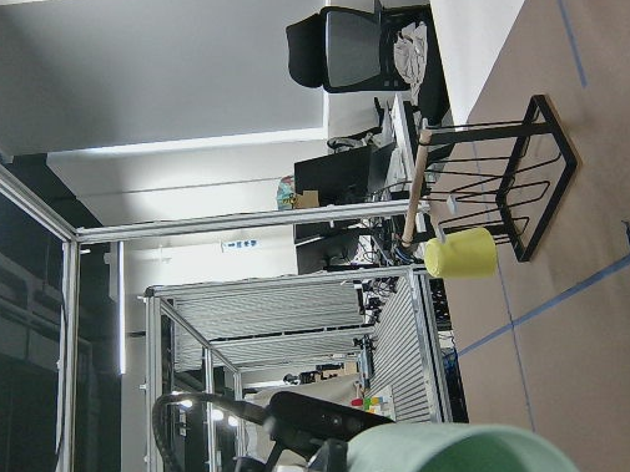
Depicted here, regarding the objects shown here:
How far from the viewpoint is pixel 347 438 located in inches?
14.91

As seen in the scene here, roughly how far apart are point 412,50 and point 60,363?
2436 mm

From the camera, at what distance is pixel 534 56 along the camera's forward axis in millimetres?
801

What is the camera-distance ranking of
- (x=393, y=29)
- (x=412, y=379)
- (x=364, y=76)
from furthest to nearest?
(x=364, y=76) → (x=393, y=29) → (x=412, y=379)

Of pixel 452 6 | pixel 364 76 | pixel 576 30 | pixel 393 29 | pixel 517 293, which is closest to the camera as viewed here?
pixel 576 30

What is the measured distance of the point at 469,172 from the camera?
1.139 metres

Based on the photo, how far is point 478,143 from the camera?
1078 millimetres

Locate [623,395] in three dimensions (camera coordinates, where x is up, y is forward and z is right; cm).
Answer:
(-18.2, 66.0, 35.0)

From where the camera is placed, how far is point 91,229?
1.467 meters

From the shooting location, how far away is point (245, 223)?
4.825 feet

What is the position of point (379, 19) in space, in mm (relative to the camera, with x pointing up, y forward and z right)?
(1142, 3056, 341)

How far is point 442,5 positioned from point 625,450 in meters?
1.282

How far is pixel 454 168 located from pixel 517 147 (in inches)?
14.49

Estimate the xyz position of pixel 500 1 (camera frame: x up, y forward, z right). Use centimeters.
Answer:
(47.4, 117.7, 37.5)

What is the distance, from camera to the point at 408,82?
3.190 m

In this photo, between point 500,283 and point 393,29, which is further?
point 393,29

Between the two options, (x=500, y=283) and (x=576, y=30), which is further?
(x=500, y=283)

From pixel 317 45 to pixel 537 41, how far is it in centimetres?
265.9

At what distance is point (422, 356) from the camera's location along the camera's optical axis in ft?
6.370

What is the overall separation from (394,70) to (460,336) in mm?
2281

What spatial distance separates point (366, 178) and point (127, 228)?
1.192 m

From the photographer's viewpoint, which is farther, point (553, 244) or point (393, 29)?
point (393, 29)

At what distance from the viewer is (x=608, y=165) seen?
2.117 ft
